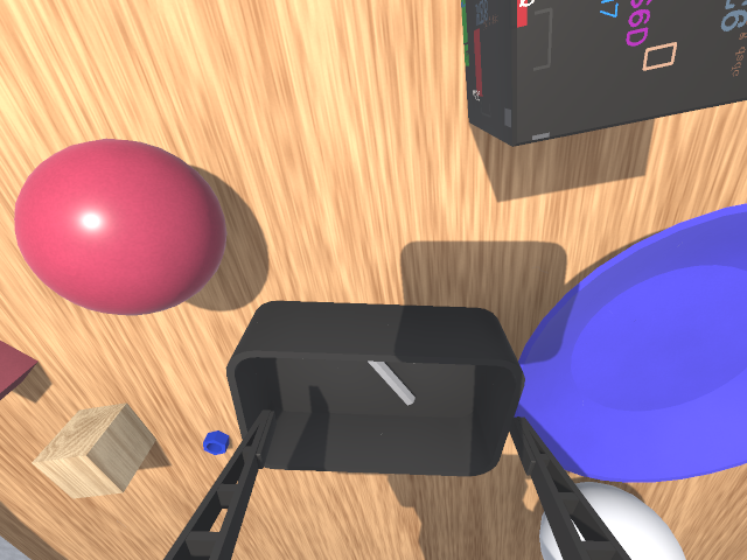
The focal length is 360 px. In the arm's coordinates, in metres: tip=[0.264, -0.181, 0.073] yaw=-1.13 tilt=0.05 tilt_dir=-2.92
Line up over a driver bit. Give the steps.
Driver bit: at (393, 382)
Going straight down, the gripper lands at: (391, 351)
Offset right in the picture: about 0.002 m
Offset up in the picture: about -0.015 m
Picture right, in the arm's axes = (cos(yaw), sin(yaw)) = (cos(-1.13), sin(-1.13)) = (0.427, -0.904)
Picture up, in the arm's axes = (-sin(yaw), cos(yaw)) = (0.904, 0.427)
Move = offset right * picture right + offset up * picture up = 0.002 * (0.427, -0.904) + (-0.015) * (0.904, 0.427) = (-0.013, -0.008) m
New position = tip + move = (0.264, -0.181) + (-0.013, -0.008) = (0.251, -0.189) m
Length of the move = sqrt((-0.013)^2 + (-0.008)^2) = 0.015 m
Lined up already (within 0.02 m)? 0.015 < 0.02, so yes
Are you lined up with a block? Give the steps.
Block: at (97, 452)
Going straight down, the gripper lands at: (391, 351)
Offset right in the picture: about -0.147 m
Offset up in the picture: about -0.052 m
Picture right, in the arm's axes = (cos(yaw), sin(yaw)) = (cos(-1.13), sin(-1.13)) = (0.427, -0.904)
Picture up, in the arm's axes = (-sin(yaw), cos(yaw)) = (0.904, 0.427)
Move = offset right * picture right + offset up * picture up = -0.147 * (0.427, -0.904) + (-0.052) * (0.904, 0.427) = (-0.110, 0.111) m
New position = tip + move = (0.264, -0.181) + (-0.110, 0.111) = (0.154, -0.070) m
Length of the move = sqrt((-0.110)^2 + 0.111^2) = 0.156 m
Lined up (within 0.02 m)? 0.156 >= 0.02, so no
